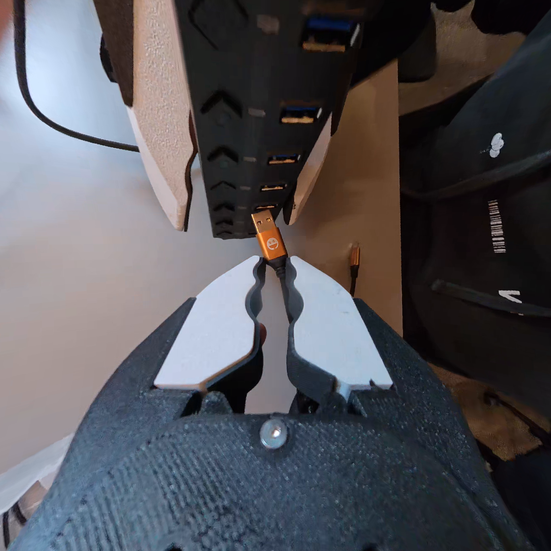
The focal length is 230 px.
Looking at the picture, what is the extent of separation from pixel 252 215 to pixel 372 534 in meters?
0.133

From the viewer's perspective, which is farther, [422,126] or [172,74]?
[422,126]

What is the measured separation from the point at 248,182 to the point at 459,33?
165.8cm

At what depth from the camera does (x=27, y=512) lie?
8.15 inches

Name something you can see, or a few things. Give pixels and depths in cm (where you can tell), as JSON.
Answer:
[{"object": "white table", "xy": [74, 238], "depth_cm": 19.7}, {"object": "thin black cord", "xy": [29, 104]}, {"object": "black bag", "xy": [477, 208], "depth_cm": 21.9}, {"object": "black hub", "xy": [262, 125], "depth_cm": 7.8}]

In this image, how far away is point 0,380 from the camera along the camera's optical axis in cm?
19.4

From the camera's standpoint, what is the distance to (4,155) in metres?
0.181

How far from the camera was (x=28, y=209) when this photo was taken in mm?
188

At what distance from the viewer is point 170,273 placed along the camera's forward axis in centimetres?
21.7

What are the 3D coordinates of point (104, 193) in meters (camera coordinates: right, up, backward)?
(-0.147, 0.070, -0.199)

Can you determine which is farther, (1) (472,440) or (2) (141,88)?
(2) (141,88)

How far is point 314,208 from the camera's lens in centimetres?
24.3

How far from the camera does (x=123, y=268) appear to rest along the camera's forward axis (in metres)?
0.208

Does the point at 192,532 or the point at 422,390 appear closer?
the point at 192,532

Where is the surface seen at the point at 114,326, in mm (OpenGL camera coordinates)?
(-147, -47, -210)

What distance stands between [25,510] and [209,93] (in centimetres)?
36.0

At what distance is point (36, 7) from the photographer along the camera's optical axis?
0.177 metres

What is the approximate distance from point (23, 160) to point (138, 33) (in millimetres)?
184
